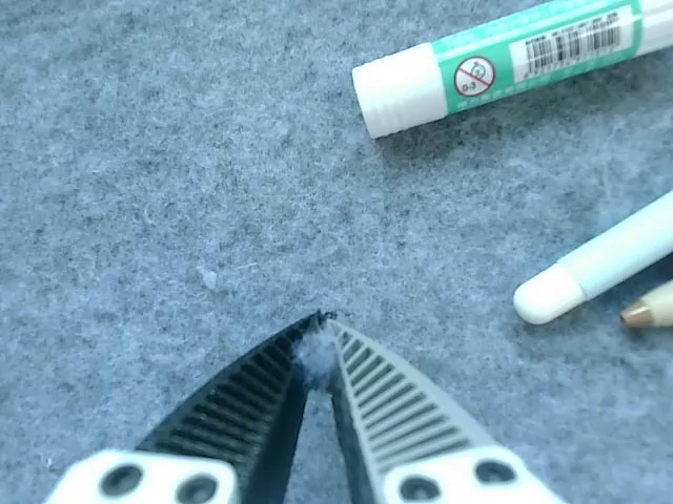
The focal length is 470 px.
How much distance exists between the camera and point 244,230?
145 mm

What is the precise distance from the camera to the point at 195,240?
14.9cm

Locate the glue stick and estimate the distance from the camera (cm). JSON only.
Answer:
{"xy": [505, 63], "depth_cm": 11.9}

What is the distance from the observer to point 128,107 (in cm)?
15.5

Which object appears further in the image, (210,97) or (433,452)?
(210,97)

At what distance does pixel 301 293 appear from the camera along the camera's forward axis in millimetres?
139

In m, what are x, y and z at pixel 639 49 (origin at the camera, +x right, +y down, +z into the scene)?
(0.076, -0.050, 0.118)

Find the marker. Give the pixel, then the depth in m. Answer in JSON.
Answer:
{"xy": [594, 268], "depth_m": 0.115}

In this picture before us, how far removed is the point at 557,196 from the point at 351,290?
6.0cm

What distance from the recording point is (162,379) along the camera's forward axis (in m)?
0.15

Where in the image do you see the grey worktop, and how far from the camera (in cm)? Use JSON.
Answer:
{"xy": [159, 158], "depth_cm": 15.2}

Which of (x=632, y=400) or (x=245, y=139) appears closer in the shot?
(x=632, y=400)

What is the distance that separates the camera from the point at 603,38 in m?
0.12

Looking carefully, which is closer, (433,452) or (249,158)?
(433,452)

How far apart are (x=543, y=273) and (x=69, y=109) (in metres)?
0.16

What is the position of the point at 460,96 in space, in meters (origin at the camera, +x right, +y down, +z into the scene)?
(0.032, -0.040, 0.123)

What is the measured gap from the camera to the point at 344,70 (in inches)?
5.58

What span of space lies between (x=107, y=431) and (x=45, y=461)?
0.085 ft

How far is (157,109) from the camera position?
152mm
